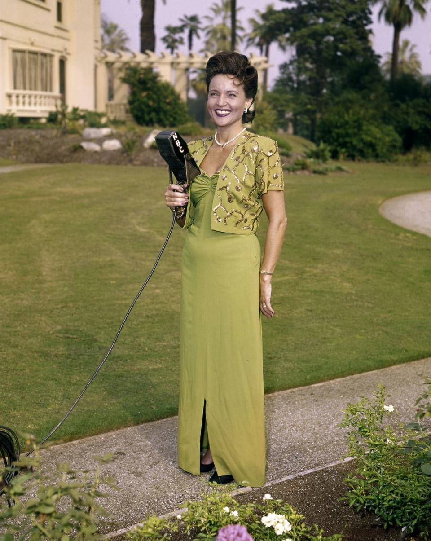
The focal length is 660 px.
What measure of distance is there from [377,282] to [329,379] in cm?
370

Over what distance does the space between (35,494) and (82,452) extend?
1.72 ft

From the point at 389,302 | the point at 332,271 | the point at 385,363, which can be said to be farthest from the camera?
the point at 332,271

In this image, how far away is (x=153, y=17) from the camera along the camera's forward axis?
101 feet

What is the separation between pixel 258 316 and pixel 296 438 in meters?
1.07

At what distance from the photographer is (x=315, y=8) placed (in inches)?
1961

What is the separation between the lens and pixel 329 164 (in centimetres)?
2223

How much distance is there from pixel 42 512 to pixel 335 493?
1812mm

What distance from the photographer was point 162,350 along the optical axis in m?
6.14

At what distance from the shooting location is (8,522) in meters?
3.23

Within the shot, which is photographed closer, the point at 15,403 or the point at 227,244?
the point at 227,244

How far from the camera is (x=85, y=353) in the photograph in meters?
6.05

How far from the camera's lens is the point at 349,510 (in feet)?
11.0

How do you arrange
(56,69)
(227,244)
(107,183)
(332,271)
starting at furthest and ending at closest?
(56,69) → (107,183) → (332,271) → (227,244)

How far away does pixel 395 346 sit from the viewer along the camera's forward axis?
629cm

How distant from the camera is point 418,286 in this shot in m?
8.69

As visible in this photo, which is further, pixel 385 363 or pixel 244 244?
pixel 385 363

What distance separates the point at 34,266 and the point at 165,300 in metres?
2.49

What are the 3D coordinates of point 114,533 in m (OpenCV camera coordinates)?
(-0.48, 1.24, 3.13)

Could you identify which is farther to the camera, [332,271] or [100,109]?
[100,109]

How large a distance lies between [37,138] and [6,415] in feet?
58.9

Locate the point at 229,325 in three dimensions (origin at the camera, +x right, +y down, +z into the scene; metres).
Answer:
(0.07, 0.30, 3.58)

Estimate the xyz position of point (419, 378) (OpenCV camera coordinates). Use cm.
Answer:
(166, 87, 538)
